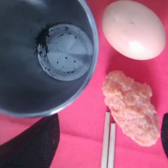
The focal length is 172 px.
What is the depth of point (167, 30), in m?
0.164
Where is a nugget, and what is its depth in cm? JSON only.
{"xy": [131, 107], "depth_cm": 14.6}
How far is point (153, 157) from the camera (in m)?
0.174
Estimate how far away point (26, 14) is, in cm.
13.8
